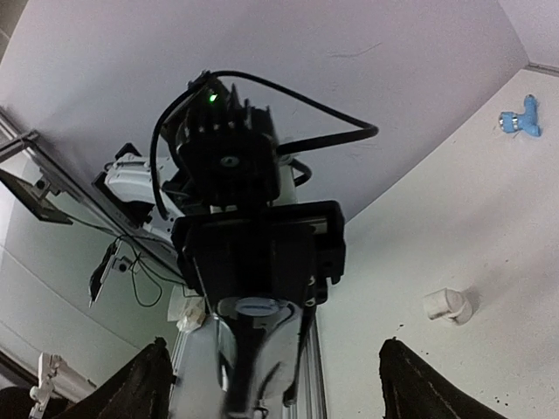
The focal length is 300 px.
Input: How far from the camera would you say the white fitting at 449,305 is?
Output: About 0.304 m
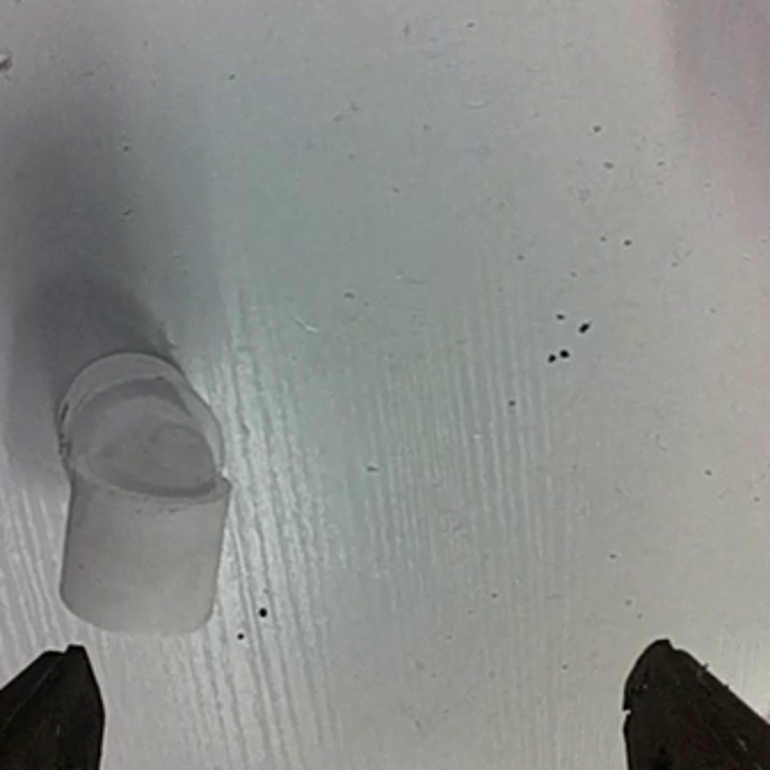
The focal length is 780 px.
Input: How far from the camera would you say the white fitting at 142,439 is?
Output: About 0.146 m
